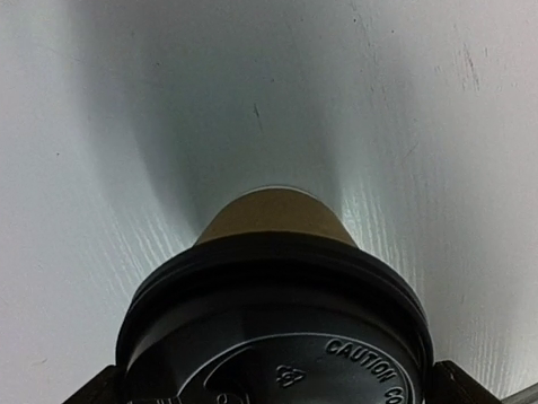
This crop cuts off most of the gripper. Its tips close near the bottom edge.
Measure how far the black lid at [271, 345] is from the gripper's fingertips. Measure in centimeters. About 2.7 centimeters
